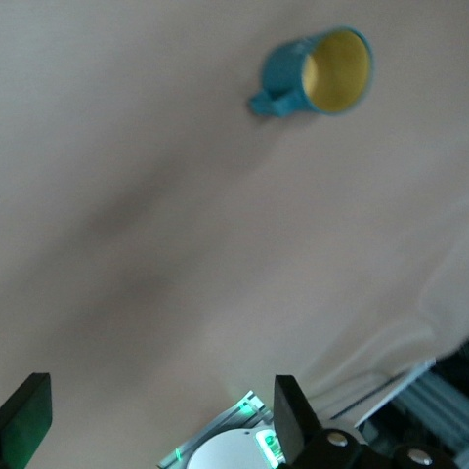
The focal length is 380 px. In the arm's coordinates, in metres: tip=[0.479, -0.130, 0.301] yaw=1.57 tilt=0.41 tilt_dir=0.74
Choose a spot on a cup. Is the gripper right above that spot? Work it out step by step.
Cup: at (319, 73)
Spot straight below the gripper: (102, 197)
Offset right in the image: about 0.256 m
Offset up in the image: about 0.128 m
Image right, in the arm's axes = (cos(yaw), sin(yaw)) = (cos(1.57), sin(1.57)) = (0.001, 1.000)
Image up, in the arm's axes = (-sin(yaw), cos(yaw)) = (-1.000, 0.001)
Move = offset right * image right + offset up * image up = 0.256 * (0.001, 1.000) + 0.128 * (-1.000, 0.001) = (-0.128, 0.256) m
New position = tip + move = (0.479, -0.130) + (-0.128, 0.256) = (0.351, 0.126) m
Distance to move = sqrt((-0.128)^2 + 0.256^2) = 0.286 m
Lined up (within 0.02 m)? 0.286 >= 0.02, so no
